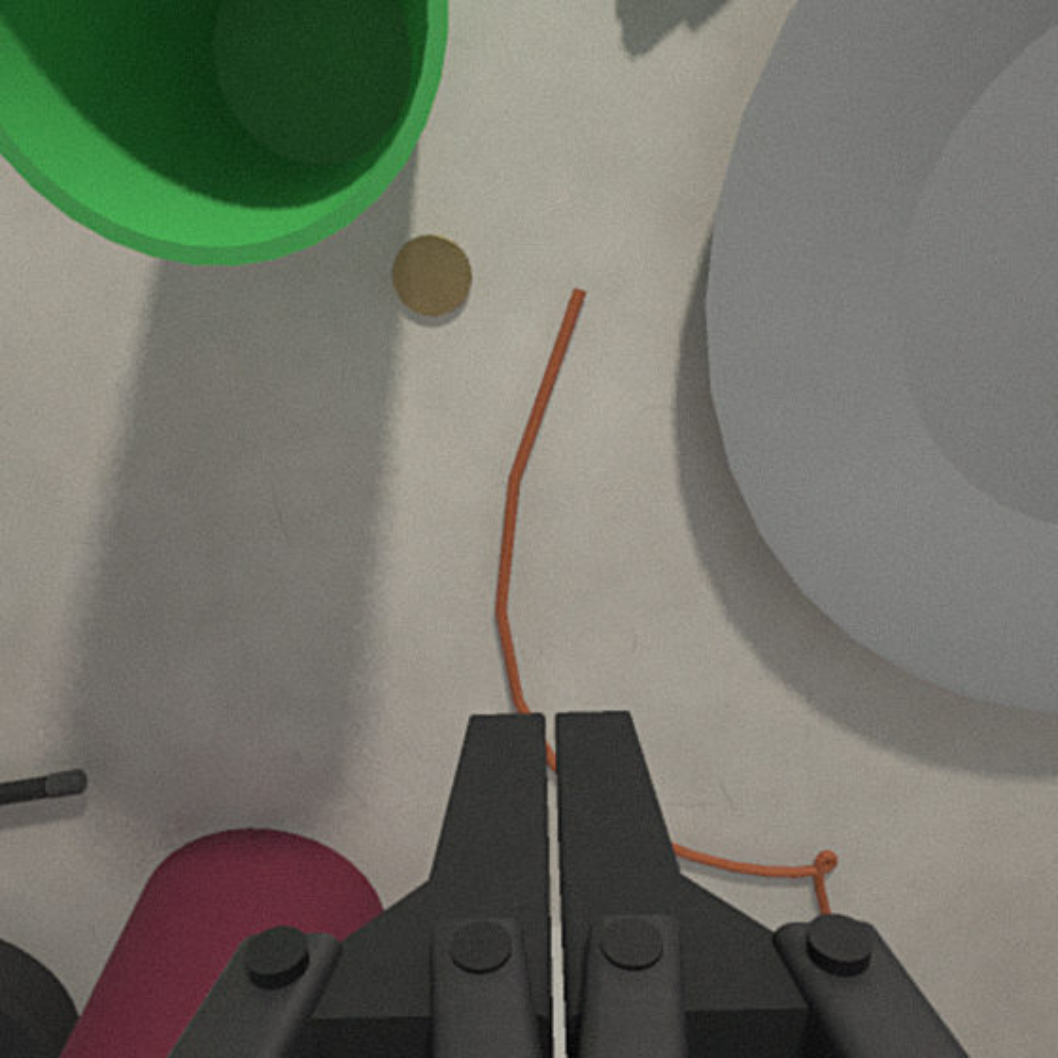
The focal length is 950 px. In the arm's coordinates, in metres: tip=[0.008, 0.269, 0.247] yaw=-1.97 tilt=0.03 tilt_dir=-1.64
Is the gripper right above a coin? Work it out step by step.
Coin: at (431, 274)
Where the gripper would land: (525, 407)
Error right in the image ≈ -0.023 m
Error up in the image ≈ 0.037 m
Image right, in the arm's axes = (cos(yaw), sin(yaw)) = (cos(-1.97), sin(-1.97)) = (-0.389, -0.921)
Image up, in the arm's axes = (-sin(yaw), cos(yaw)) = (0.921, -0.389)
Move = error right * image right + error up * image up = -0.023 * (-0.389, -0.921) + 0.037 * (0.921, -0.389) = (0.043, 0.007) m
Target = tip + move = (0.008, 0.269) + (0.043, 0.007) = (0.051, 0.276) m
Distance to move = sqrt(0.043^2 + 0.007^2) = 0.044 m
Lined up (within 0.02 m)? 0.044 >= 0.02, so no
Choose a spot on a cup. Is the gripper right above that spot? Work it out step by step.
Cup: at (216, 116)
Where the gripper would land: (525, 407)
Error right in the image ≈ -0.069 m
Error up in the image ≈ 0.076 m
Image right, in the arm's axes = (cos(yaw), sin(yaw)) = (cos(-1.97), sin(-1.97)) = (-0.389, -0.921)
Image up, in the arm's axes = (-sin(yaw), cos(yaw)) = (0.921, -0.389)
Move = error right * image right + error up * image up = -0.069 * (-0.389, -0.921) + 0.076 * (0.921, -0.389) = (0.097, 0.034) m
Target = tip + move = (0.008, 0.269) + (0.097, 0.034) = (0.105, 0.303) m
Distance to move = sqrt(0.097^2 + 0.034^2) = 0.103 m
Lined up (within 0.02 m)? 0.103 >= 0.02, so no
